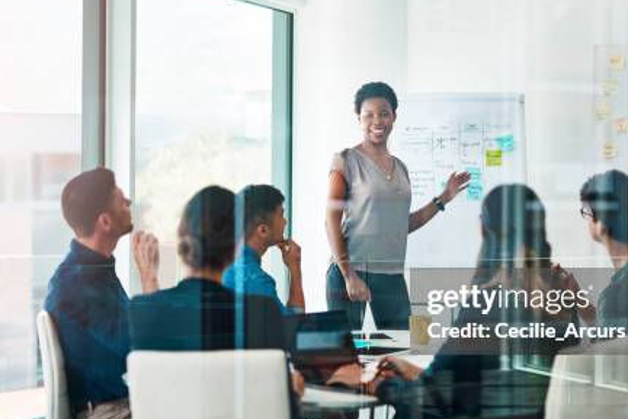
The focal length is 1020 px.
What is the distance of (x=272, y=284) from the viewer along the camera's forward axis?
10.1ft

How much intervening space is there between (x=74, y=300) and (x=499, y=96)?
1.48 m

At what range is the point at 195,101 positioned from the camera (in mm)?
3183

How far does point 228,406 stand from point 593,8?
1559 millimetres

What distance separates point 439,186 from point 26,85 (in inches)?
55.1

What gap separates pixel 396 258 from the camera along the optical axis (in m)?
3.07

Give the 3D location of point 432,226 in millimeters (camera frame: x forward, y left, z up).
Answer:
(2973, -345, -49)

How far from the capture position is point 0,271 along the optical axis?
11.2 ft

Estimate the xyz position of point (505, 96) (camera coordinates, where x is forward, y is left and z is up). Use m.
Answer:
(3.18, -0.60, 0.35)

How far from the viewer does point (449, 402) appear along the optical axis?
291 cm

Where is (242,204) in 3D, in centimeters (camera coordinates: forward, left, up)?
(311, 22, 2)

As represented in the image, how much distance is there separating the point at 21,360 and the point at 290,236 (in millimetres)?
1040

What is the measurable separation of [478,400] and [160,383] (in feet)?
3.01

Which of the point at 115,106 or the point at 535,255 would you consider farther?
the point at 115,106

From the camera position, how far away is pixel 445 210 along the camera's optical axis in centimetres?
306

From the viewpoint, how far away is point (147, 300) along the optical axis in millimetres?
3129

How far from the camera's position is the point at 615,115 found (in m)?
2.90

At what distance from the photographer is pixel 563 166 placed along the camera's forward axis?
297cm

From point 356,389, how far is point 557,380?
0.57 m
